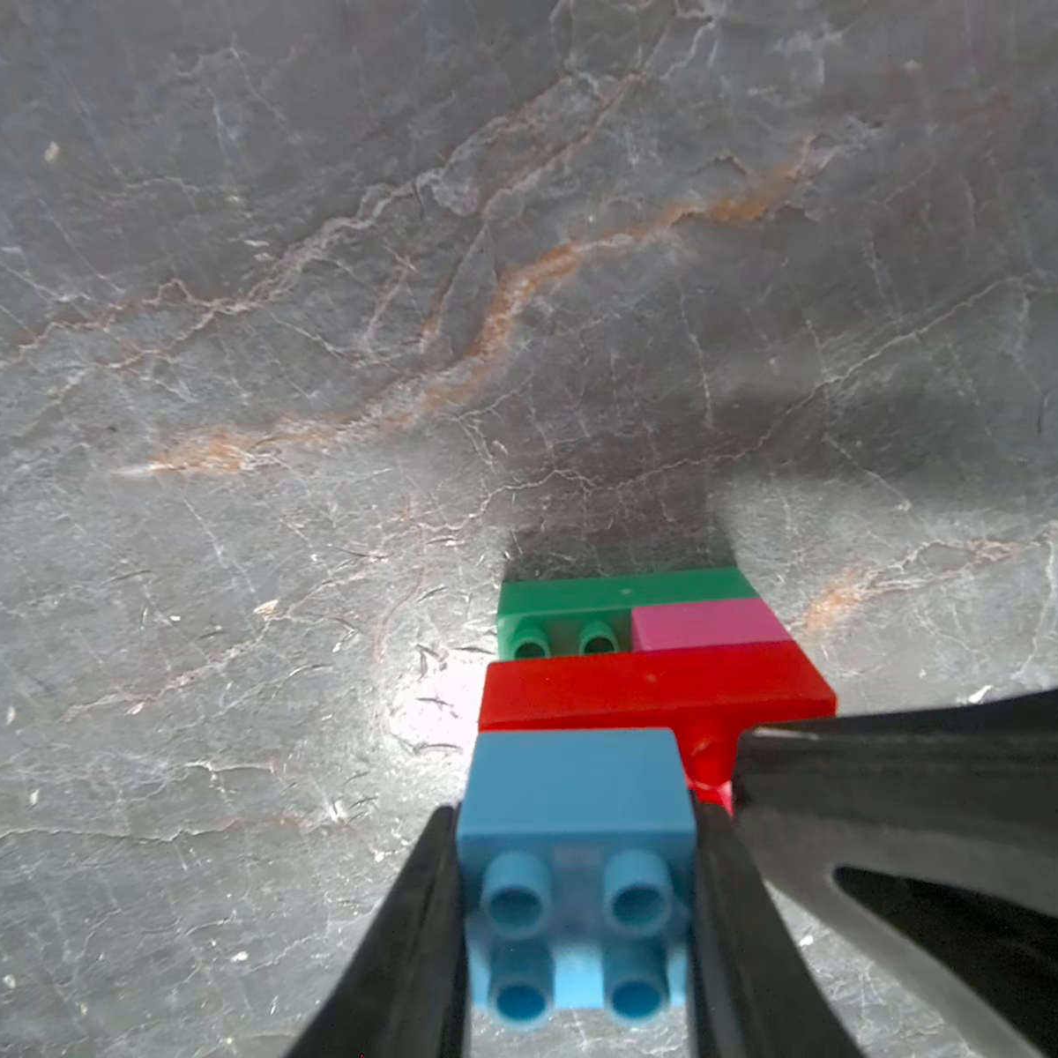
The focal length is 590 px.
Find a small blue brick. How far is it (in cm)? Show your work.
Position in the image: (576, 824)
Endpoints: (464, 880), (692, 874)
Size in the image = sqrt((692 - 464)^2 + (880 - 874)^2) = 228 px
Actual size ≈ 3.1 cm
Distance from the camera = focal length * actual size / size in the image = 590 * 3.1 / 228 = 8.0 cm
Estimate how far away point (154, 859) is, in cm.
17.3
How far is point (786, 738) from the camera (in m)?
0.094
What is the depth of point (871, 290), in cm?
14.0
